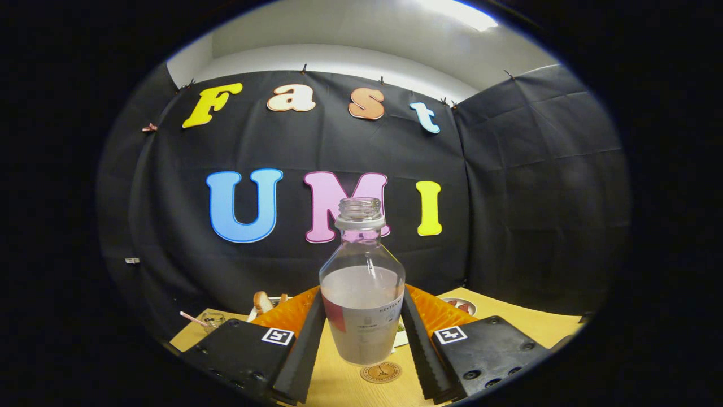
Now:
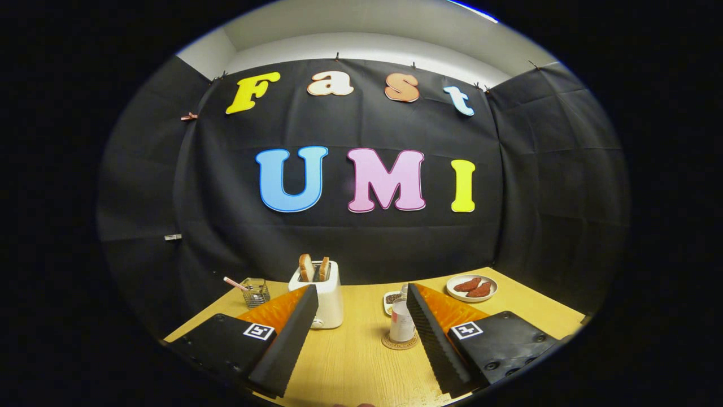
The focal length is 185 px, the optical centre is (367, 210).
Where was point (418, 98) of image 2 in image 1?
[383, 115]
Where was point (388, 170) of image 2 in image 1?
[349, 196]
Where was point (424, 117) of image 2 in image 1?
[388, 136]
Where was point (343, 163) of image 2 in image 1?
[299, 188]
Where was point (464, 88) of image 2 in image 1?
[430, 104]
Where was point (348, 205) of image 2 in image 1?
[305, 235]
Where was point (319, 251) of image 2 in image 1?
[276, 285]
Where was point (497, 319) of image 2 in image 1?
on the gripper
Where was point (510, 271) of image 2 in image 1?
[485, 289]
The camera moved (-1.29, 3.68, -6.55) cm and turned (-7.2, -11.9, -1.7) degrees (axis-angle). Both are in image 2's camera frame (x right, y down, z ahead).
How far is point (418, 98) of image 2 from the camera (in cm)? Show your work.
In image 1: (383, 115)
Lens distortion: too large to triangulate
Estimated depth ≈ 79.6 cm
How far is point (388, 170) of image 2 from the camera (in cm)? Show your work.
In image 1: (349, 196)
Lens distortion: small
Without the rotation = (349, 196) rotated by (7.2, 11.9, 1.7) degrees = (388, 172)
Disparity in y = 172 - 170 = 2 px, too small to triangulate
Estimated depth ≈ 76.6 cm
